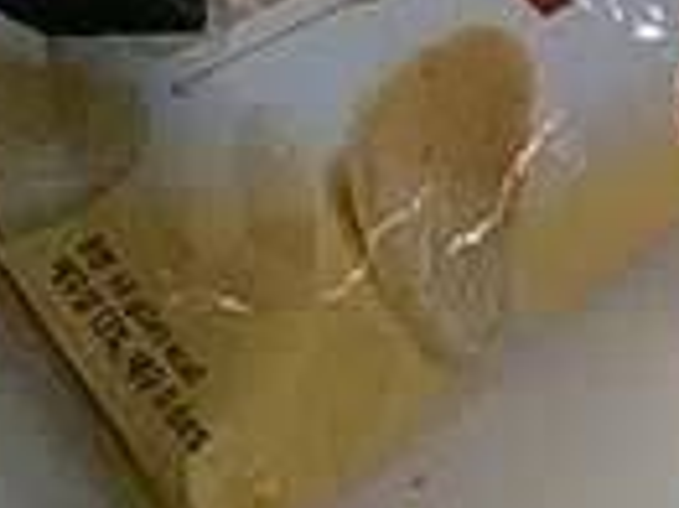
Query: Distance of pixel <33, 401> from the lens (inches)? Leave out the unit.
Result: 8.4
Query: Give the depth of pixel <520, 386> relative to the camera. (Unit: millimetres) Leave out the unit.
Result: 221
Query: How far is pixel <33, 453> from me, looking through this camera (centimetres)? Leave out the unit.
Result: 20.7
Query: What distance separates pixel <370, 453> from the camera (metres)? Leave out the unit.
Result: 0.200
